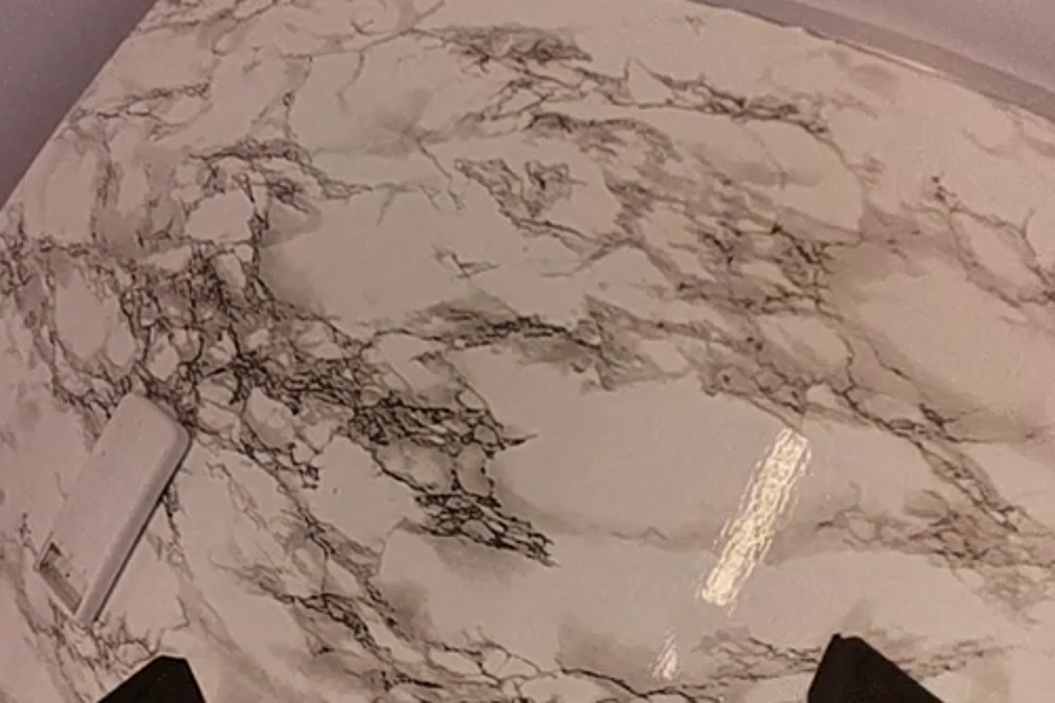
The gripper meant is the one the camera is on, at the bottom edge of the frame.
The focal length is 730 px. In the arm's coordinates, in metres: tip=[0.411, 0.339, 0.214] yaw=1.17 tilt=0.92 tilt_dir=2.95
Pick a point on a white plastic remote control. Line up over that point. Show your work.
White plastic remote control: pixel (135, 457)
Spot straight below the gripper: (635, 661)
Gap right in the picture ≈ -0.256 m
Gap up in the picture ≈ 0.099 m
Picture right, in the arm's axes = (cos(yaw), sin(yaw)) = (cos(1.17), sin(1.17)) = (0.390, 0.921)
Picture up, in the arm's axes = (-sin(yaw), cos(yaw)) = (-0.921, 0.390)
Move = gap right × picture right + gap up × picture up = -0.256 × (0.390, 0.921) + 0.099 × (-0.921, 0.390) = (-0.191, -0.197) m
Target = tip + move = (0.411, 0.339) + (-0.191, -0.197) = (0.220, 0.142) m
Length of the move = √((-0.191)² + (-0.197)²) = 0.274 m
Lined up already (within 0.02 m)? 0.274 ≥ 0.02, so no
